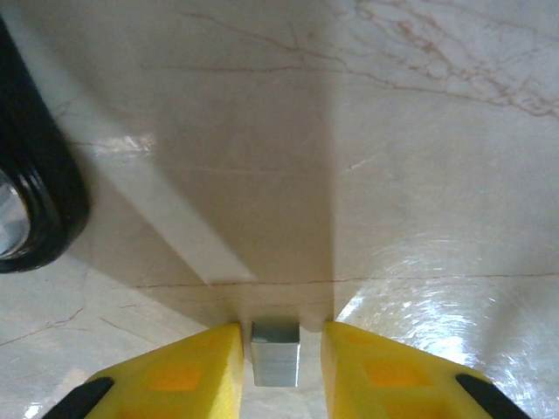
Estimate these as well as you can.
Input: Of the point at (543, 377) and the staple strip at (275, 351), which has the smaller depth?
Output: the staple strip at (275, 351)
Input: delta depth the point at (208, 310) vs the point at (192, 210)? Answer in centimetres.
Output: Close to 2.0 centimeters.
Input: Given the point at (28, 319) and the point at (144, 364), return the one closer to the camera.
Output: Should be the point at (144, 364).
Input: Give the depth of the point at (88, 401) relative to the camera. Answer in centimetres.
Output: Somewhere near 5.6 centimeters.
